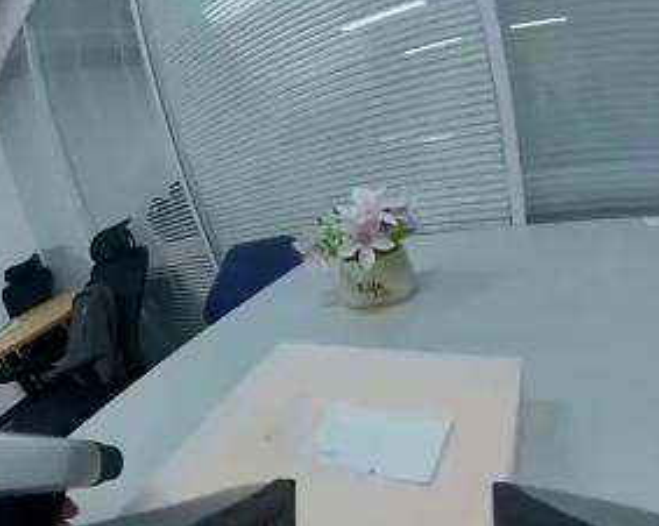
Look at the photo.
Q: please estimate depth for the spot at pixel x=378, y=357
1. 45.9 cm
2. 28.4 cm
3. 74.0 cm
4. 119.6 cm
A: 2
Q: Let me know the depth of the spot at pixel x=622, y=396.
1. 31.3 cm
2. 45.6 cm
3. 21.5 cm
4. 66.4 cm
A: 3
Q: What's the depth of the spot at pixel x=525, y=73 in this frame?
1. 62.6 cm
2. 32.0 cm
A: 1
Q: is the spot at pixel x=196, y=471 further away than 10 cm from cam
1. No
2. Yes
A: 2
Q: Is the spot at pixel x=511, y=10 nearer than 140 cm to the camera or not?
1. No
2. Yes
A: 2
